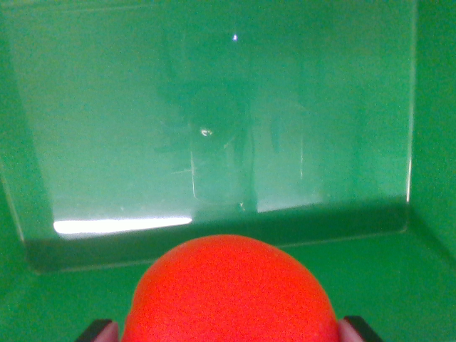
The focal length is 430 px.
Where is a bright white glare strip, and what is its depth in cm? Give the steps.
Pixel: (121, 226)
Opposite edges: (53, 227), (186, 224)
Size in pixels = √((186 − 53)² + (227 − 224)²) = 133 px
Physical size ≈ 11.2 cm
Depth = focal length × physical size ÷ size in pixels = 430 × 11.2 ÷ 133 = 36.2 cm
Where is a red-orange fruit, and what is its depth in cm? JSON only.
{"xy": [229, 292], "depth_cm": 12.0}
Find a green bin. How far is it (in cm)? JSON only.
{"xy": [427, 142], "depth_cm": 35.4}
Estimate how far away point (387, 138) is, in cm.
36.8
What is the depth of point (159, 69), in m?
0.338
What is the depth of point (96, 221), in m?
0.375
